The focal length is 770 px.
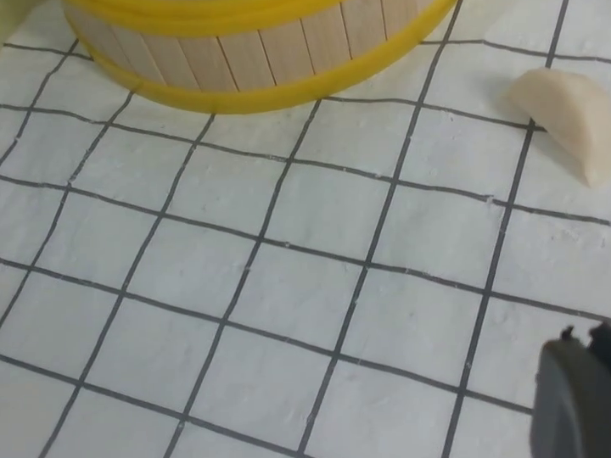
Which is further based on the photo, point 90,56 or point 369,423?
point 90,56

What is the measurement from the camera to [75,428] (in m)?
0.302

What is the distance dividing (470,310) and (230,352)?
95 mm

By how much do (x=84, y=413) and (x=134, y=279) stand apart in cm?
5.9

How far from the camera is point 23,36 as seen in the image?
1.397 ft

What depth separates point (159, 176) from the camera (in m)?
0.357

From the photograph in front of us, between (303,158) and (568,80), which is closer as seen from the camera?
(568,80)

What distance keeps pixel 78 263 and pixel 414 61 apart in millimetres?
180

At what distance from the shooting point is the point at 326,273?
31.6 centimetres

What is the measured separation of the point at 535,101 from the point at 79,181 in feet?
0.688

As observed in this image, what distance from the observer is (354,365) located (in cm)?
29.4

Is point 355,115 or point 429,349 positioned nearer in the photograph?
point 429,349

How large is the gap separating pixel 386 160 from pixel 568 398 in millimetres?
248

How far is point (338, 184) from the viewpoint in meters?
0.336

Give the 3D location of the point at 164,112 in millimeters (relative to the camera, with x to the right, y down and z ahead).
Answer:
(-70, -58, 377)

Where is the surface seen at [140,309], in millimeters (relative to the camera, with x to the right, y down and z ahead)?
(-70, 34, 324)

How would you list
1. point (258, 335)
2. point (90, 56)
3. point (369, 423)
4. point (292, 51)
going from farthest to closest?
point (90, 56) → point (292, 51) → point (258, 335) → point (369, 423)

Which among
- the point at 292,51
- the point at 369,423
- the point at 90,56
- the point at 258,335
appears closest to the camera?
the point at 369,423

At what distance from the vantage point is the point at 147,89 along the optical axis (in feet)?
1.226

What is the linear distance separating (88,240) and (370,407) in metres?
0.150

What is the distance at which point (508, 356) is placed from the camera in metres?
0.284

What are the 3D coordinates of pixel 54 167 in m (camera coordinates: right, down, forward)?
(-0.122, -0.030, 0.373)

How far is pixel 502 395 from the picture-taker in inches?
10.93
